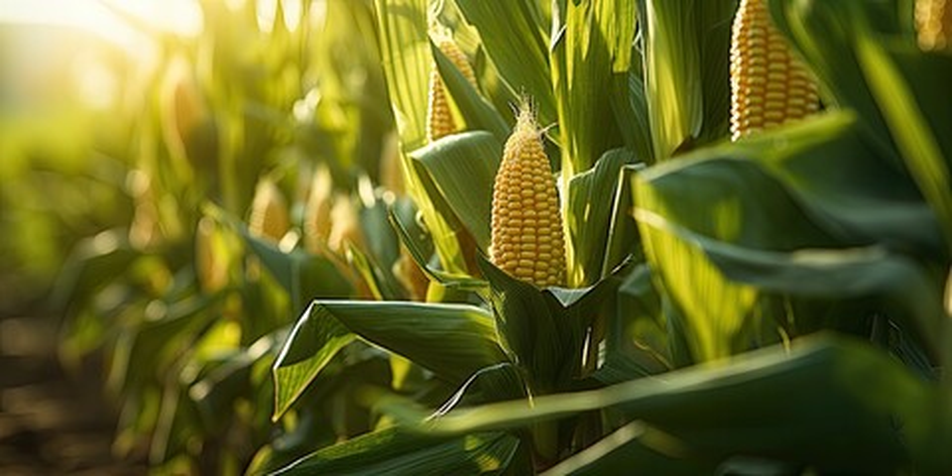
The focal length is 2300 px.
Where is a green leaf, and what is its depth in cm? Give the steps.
Position in the image: (389, 332)
Edges: (282, 350), (494, 332)
Size in the image = √((494 - 282)² + (350 - 332)²) = 213 px
Actual size ≈ 15.5 cm
Depth = focal length × actual size / size in the image = 2300 × 15.5 / 213 = 167.4 cm
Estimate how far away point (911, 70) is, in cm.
127.8
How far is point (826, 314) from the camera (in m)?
1.43
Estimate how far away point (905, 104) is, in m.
1.27
